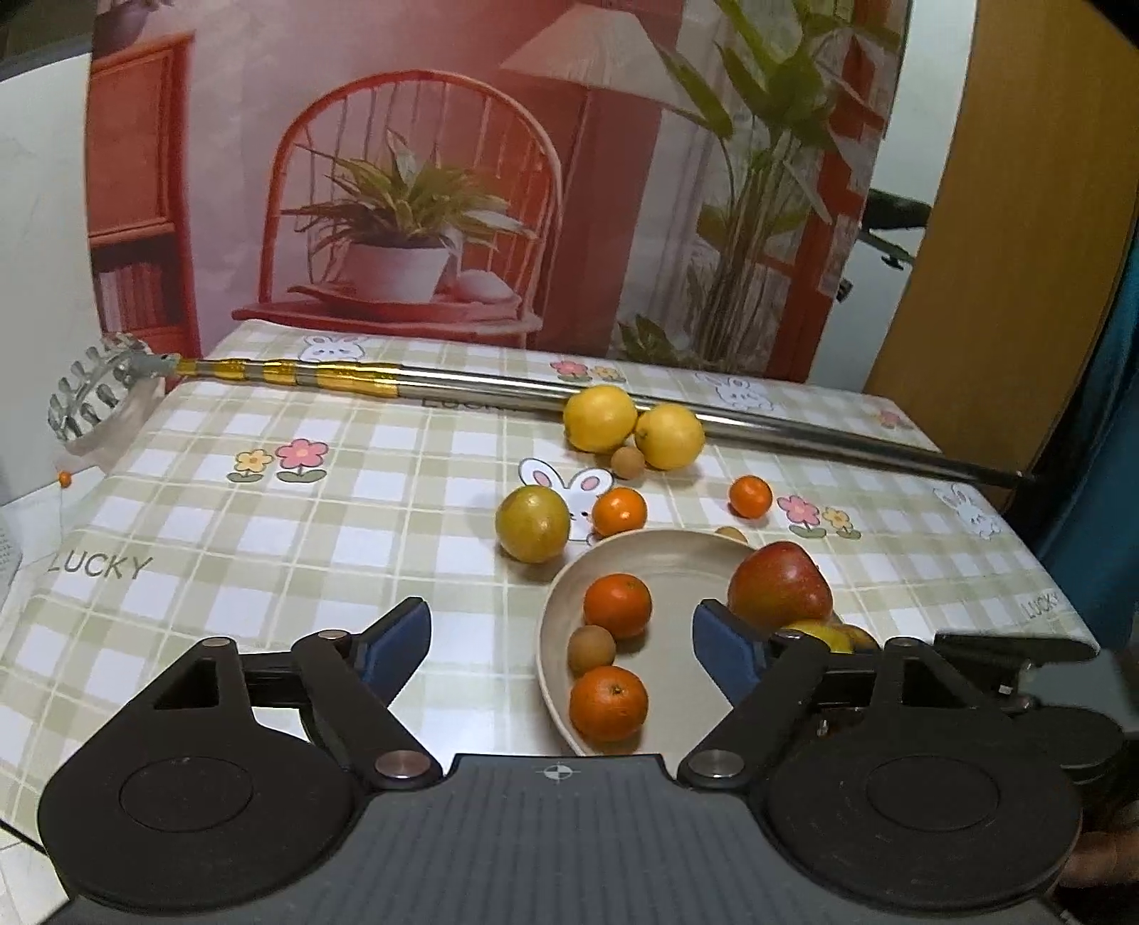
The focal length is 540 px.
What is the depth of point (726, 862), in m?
0.04
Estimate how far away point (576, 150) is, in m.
0.61
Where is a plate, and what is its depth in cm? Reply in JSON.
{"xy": [685, 566], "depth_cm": 34.1}
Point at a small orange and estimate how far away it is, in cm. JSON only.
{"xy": [618, 511], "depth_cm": 34.9}
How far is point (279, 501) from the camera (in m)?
0.33
